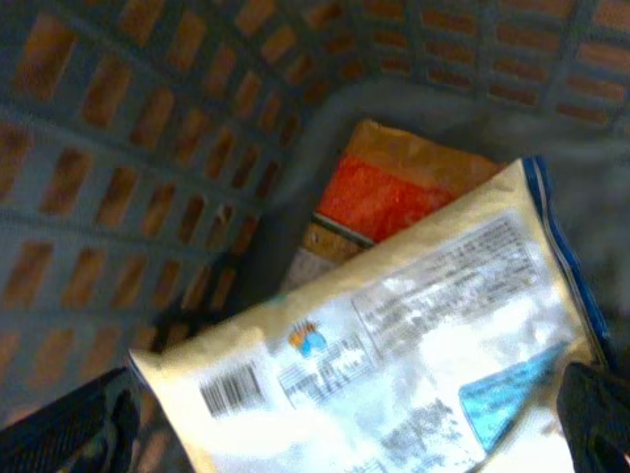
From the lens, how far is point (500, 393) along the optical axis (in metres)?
0.193

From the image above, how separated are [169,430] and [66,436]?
21.8 centimetres

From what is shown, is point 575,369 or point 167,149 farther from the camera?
point 167,149

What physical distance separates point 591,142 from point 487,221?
82 millimetres

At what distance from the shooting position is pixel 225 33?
0.195 m

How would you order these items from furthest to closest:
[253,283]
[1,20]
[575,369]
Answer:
[253,283] > [1,20] > [575,369]

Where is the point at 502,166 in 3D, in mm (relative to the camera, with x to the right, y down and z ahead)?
(104, -39, 228)

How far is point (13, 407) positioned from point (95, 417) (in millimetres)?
132

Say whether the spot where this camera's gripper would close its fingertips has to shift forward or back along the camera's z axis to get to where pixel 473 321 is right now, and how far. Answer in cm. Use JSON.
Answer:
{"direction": "forward", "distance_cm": 10.0}

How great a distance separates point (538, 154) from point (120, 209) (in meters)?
0.212

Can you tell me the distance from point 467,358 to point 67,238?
17.8 cm

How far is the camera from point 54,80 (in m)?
0.148

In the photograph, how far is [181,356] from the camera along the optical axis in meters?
0.203

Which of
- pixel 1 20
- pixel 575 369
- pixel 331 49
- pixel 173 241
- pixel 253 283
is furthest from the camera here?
pixel 253 283

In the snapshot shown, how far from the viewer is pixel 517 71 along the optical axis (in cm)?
20.2

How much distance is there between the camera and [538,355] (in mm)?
192

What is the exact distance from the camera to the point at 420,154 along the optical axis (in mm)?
237

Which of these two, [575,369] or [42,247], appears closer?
[575,369]

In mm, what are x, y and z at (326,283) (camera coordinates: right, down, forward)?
(6, 22, 206)

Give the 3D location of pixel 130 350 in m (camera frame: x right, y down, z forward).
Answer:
(-0.092, 0.057, 0.223)

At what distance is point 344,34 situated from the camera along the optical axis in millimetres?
232

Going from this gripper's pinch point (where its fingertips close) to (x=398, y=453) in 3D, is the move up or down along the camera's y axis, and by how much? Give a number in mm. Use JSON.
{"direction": "down", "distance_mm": 69}

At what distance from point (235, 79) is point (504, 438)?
0.709 ft

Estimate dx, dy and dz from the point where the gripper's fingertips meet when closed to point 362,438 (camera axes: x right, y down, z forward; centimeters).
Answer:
(1.5, 6.0, 10.3)

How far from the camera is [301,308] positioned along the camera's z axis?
20.3 centimetres

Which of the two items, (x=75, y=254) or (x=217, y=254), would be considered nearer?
(x=75, y=254)

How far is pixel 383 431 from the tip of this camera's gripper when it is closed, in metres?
0.120
